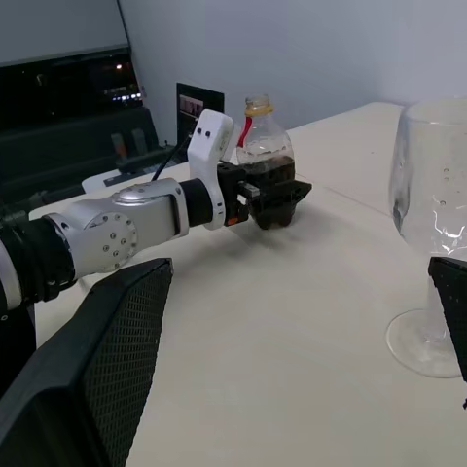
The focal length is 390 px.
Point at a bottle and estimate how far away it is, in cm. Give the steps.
Pixel: (264, 151)
Edge pixels: (252, 98), (281, 225)
Apparent size = sqrt((281 - 252)^2 + (225 - 98)^2) = 130 px
True size ≈ 14.5 cm
Depth = focal length * true size / apparent size = 390 * 14.5 / 130 = 43.5 cm
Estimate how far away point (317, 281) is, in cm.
36.9
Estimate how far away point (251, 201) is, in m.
0.416
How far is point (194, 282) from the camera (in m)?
0.393
